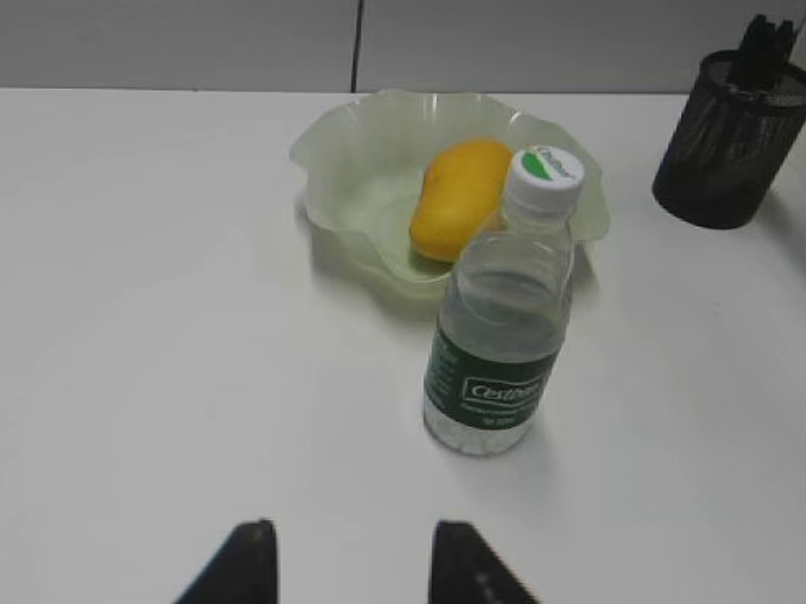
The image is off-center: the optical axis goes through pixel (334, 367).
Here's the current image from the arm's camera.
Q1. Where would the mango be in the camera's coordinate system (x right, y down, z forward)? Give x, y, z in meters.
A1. (0.085, -0.122, 0.533)

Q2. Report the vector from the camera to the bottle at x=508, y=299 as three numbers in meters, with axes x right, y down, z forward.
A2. (0.078, -0.030, 0.364)

